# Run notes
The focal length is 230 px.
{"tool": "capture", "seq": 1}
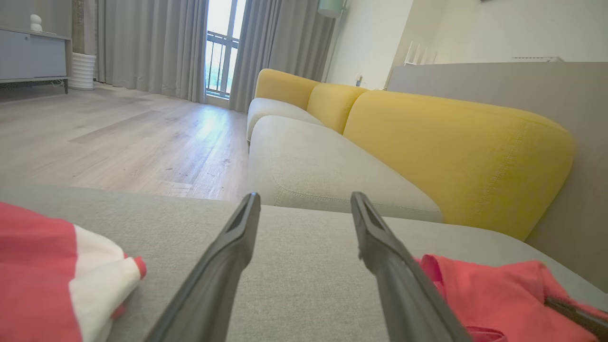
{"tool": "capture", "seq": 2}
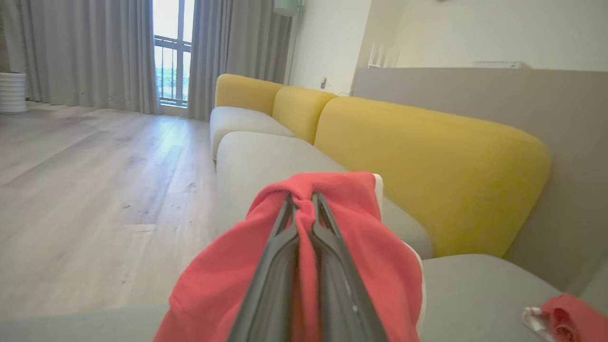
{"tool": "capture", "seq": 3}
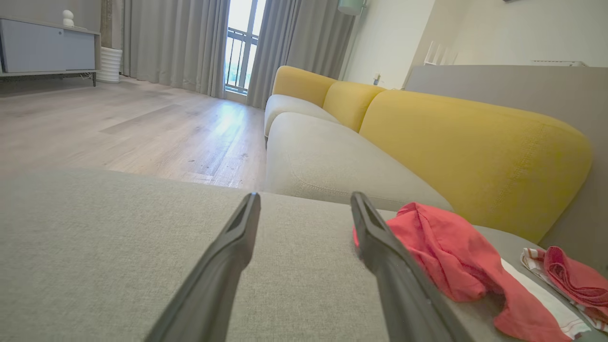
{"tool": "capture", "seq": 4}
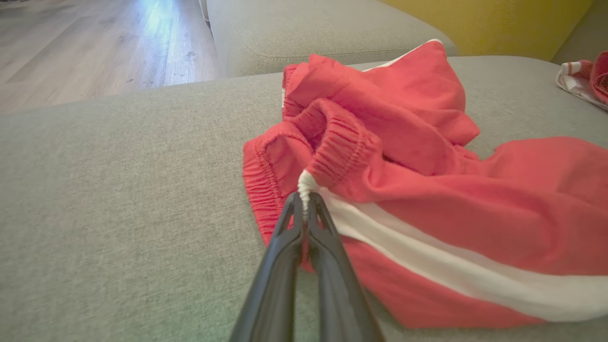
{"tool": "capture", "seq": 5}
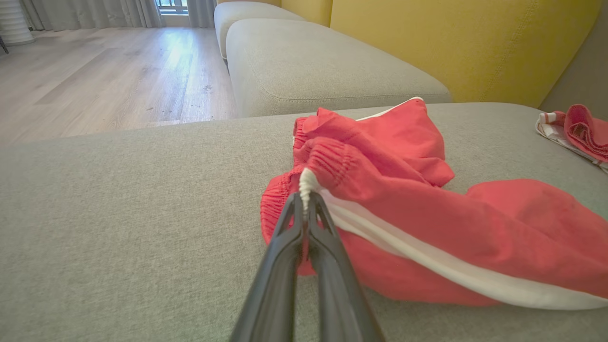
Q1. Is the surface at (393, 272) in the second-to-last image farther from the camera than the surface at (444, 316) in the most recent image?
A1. no

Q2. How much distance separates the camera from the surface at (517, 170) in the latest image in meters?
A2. 0.255

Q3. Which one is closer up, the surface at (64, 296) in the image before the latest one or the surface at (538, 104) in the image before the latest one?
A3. surface at (64, 296) in the image before the latest one

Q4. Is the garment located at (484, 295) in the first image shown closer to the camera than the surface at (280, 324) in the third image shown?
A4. no

